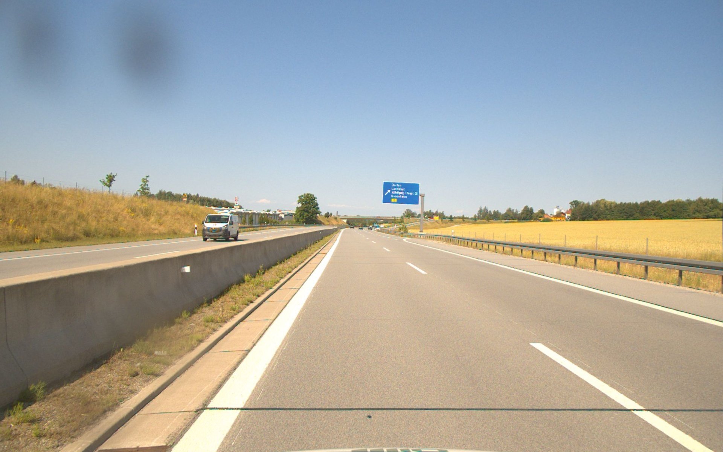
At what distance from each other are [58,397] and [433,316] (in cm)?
645

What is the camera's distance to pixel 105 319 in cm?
691

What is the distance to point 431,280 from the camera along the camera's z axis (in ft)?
56.3

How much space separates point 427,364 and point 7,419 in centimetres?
404

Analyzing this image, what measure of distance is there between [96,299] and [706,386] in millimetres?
6458

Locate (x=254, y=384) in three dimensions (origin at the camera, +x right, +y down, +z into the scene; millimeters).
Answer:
(-1080, 1483, 5828)

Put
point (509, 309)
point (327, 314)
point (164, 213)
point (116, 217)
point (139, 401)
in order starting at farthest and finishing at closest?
point (164, 213)
point (116, 217)
point (509, 309)
point (327, 314)
point (139, 401)

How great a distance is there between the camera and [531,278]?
727 inches

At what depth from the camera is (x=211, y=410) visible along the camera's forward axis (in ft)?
16.5

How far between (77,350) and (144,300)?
2.30 metres

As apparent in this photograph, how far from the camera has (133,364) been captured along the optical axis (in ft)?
20.9

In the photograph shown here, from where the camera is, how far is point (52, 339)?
18.6 feet

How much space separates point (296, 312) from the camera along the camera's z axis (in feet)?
35.2

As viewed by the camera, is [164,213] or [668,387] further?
[164,213]

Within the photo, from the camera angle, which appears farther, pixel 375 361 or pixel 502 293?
pixel 502 293

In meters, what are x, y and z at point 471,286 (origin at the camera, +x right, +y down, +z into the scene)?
(2.70, 1.58, 15.81)

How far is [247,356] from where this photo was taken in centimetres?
710

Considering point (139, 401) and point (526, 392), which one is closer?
point (139, 401)

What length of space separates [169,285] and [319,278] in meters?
8.10

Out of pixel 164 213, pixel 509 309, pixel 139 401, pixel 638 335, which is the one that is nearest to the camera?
pixel 139 401

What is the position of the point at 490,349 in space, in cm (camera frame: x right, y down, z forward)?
(155, 152, 761)

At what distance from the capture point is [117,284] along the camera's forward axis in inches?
290

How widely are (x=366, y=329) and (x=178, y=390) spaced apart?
3710 mm
